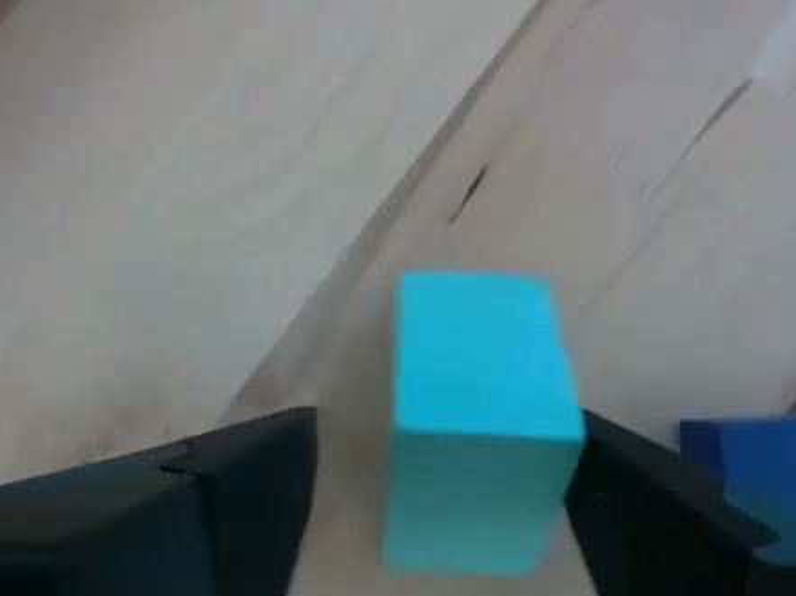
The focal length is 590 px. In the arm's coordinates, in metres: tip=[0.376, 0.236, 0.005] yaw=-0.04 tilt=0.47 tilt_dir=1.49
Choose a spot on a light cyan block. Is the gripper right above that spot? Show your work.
Light cyan block: pixel (490, 426)
Spot straight below the gripper: (435, 434)
Error right in the image ≈ 0.006 m
Error up in the image ≈ 0.002 m
Image right, in the arm's axes = (cos(yaw), sin(yaw)) = (cos(-0.04), sin(-0.04)) = (0.999, -0.040)
Image up, in the arm's axes = (-sin(yaw), cos(yaw)) = (0.040, 0.999)
Move = error right · image right + error up · image up = 0.006 · (0.999, -0.040) + 0.002 · (0.040, 0.999) = (0.006, 0.002) m
Target = tip + move = (0.376, 0.236) + (0.006, 0.002) = (0.382, 0.238) m
Length of the move = √(0.006² + 0.002²) = 0.006 m
Lined up (within 0.02 m)? 0.006 < 0.02, so yes
